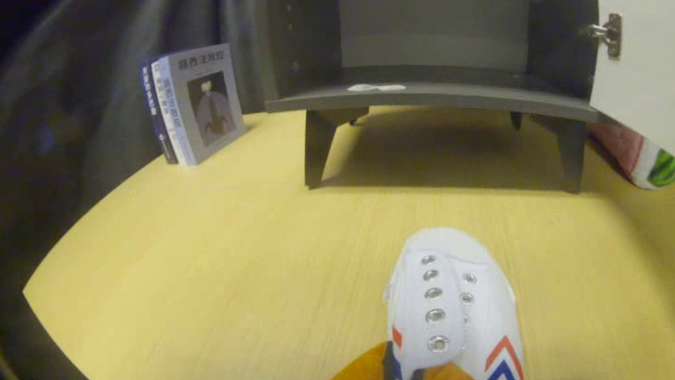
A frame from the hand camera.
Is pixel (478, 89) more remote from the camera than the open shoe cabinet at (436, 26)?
No.

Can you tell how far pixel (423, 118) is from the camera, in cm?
52.8 centimeters.

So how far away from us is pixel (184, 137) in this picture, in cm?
49.3 centimeters.

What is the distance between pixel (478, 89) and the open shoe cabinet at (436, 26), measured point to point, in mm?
271 millimeters.

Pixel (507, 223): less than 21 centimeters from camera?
No.

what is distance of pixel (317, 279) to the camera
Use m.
0.253 meters.

